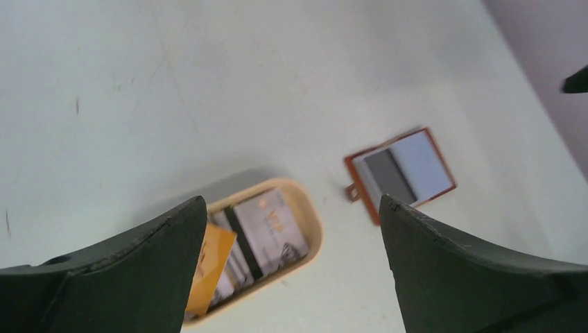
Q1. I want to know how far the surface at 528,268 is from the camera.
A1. 0.061 m.

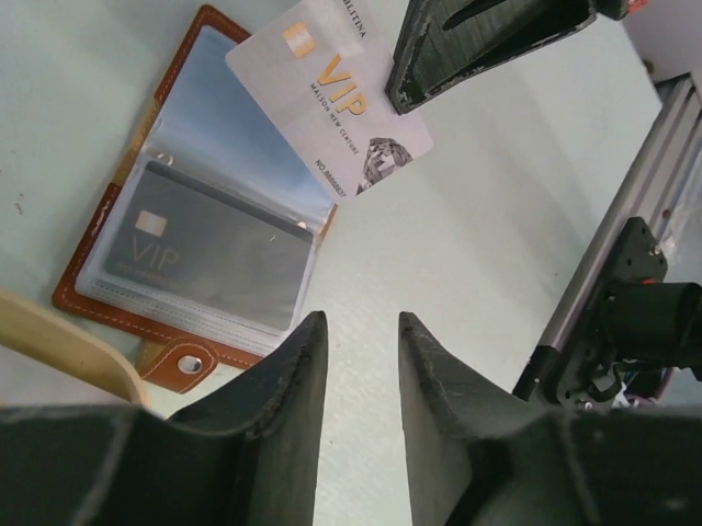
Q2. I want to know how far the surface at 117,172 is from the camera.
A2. 0.211 m.

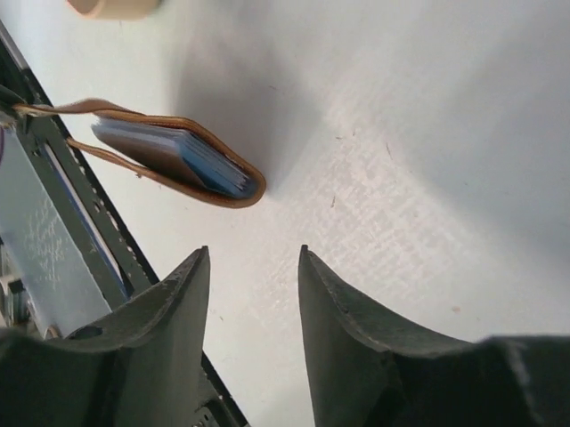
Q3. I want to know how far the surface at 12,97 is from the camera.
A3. 0.168 m.

